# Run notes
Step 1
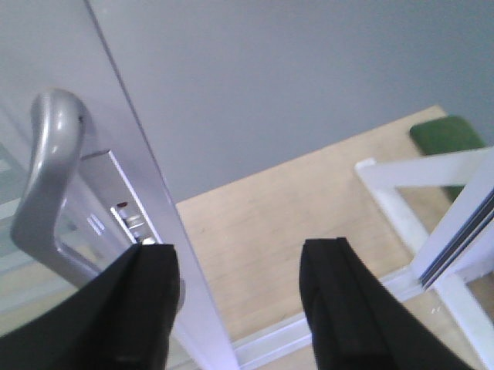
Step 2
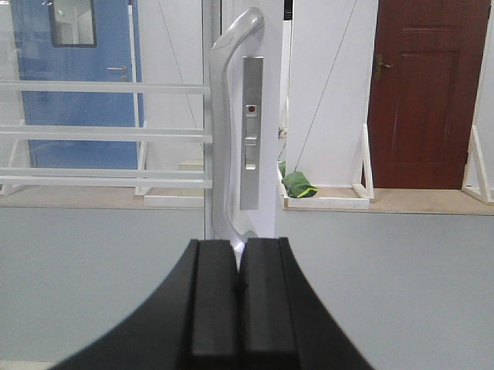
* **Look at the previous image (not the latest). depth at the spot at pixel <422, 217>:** 49.6 inches
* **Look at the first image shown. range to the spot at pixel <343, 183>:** 53.0 inches
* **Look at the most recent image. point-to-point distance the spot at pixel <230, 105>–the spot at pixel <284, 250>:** 16.4 inches
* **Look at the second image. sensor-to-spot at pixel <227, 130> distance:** 20.2 inches
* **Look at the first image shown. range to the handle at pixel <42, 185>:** 8.2 inches
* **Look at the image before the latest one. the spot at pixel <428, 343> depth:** 3.1 inches
